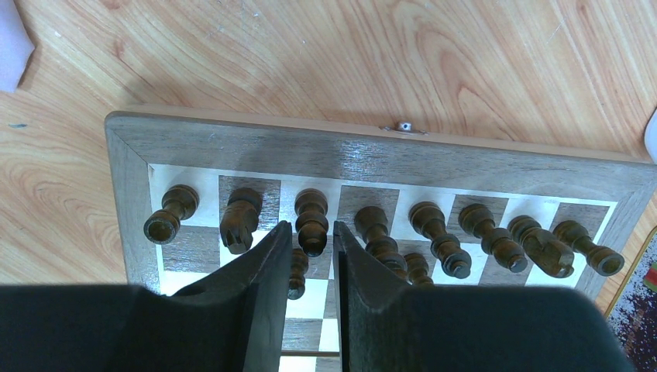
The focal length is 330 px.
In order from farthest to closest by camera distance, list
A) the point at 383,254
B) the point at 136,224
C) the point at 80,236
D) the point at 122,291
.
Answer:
the point at 80,236
the point at 136,224
the point at 383,254
the point at 122,291

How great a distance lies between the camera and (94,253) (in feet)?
0.68

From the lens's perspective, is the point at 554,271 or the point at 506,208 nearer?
the point at 554,271

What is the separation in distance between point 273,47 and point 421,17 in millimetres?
74

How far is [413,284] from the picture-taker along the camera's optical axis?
0.18 meters

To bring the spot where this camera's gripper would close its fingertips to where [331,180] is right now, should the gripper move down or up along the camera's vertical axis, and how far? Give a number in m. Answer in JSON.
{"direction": "up", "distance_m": 0.021}

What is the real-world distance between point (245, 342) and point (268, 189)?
10.7 centimetres

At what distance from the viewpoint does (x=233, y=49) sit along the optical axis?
0.537ft

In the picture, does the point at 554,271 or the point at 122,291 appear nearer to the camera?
the point at 122,291

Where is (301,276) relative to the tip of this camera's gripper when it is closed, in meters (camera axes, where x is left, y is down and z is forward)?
(0.006, 0.026, 0.017)

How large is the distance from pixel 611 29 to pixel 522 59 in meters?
0.05

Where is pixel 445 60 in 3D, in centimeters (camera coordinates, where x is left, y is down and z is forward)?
(-6.2, -6.4, 17.2)

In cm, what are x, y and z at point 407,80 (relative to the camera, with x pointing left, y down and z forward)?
(-4.3, -5.5, 17.5)

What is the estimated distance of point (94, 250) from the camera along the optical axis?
20.5 cm

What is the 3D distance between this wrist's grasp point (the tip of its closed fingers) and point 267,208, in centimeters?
3.4

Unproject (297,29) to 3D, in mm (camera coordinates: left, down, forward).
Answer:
(14, -75, 162)

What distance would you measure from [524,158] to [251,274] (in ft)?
0.50

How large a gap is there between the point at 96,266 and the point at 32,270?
0.04 m

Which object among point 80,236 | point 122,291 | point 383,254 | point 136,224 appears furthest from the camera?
point 80,236

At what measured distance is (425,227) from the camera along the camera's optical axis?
0.545 feet

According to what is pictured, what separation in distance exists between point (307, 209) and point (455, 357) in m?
0.14

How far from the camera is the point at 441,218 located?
16.8 cm

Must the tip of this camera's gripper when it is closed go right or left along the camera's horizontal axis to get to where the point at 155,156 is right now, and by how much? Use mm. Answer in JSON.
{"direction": "left", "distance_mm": 75}

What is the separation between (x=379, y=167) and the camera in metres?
0.17

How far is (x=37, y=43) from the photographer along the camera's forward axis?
6.17 inches

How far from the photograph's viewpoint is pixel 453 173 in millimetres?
171
